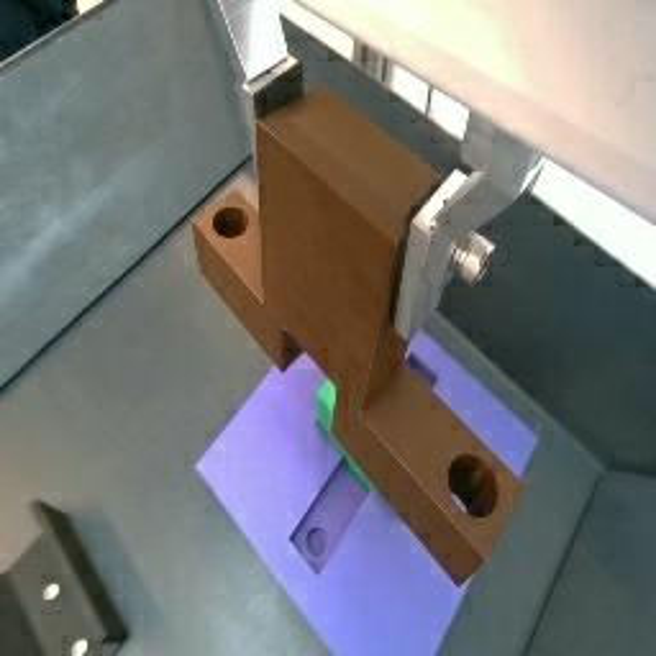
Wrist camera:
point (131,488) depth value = 41.6 centimeters.
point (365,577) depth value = 33.4 centimeters.
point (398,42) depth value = 7.8 centimeters.
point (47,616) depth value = 36.7 centimeters.
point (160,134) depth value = 52.7 centimeters.
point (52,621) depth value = 36.5 centimeters.
